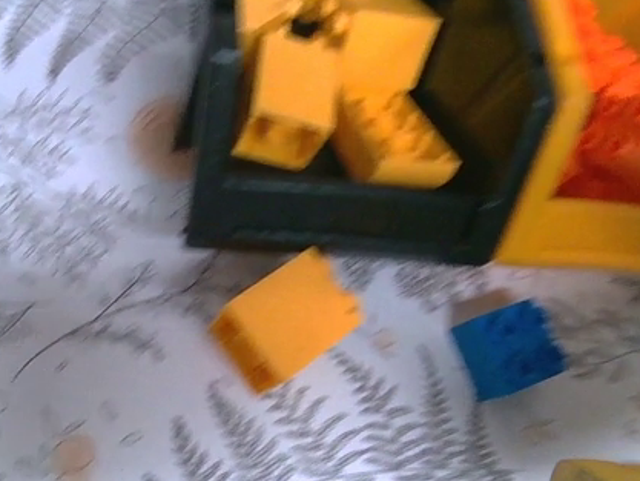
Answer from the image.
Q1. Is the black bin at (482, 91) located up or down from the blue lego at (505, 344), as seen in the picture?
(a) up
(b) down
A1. a

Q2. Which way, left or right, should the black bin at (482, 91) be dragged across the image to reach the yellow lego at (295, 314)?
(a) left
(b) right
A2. a

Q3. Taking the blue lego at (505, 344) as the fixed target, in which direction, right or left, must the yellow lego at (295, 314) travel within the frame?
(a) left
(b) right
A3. b

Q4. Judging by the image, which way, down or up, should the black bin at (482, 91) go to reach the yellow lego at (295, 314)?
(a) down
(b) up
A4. a

